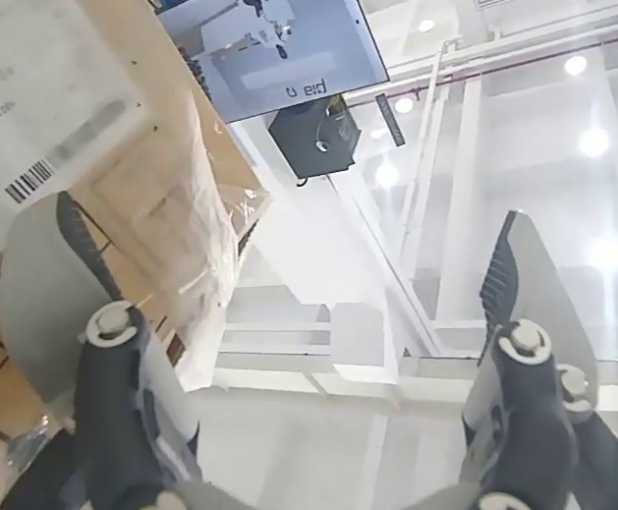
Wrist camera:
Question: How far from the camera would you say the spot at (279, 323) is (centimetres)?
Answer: I'd estimate 624.9 centimetres.

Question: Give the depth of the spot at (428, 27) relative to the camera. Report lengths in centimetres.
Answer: It's roughly 698.9 centimetres from the lens.

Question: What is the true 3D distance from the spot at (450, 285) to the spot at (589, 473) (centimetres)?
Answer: Straight line: 678.2 centimetres.

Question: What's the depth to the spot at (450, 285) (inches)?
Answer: Estimated at 258.4 inches.

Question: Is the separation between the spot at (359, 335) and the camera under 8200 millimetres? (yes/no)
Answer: Yes.

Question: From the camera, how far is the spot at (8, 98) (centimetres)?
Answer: Its depth is about 12.2 centimetres.

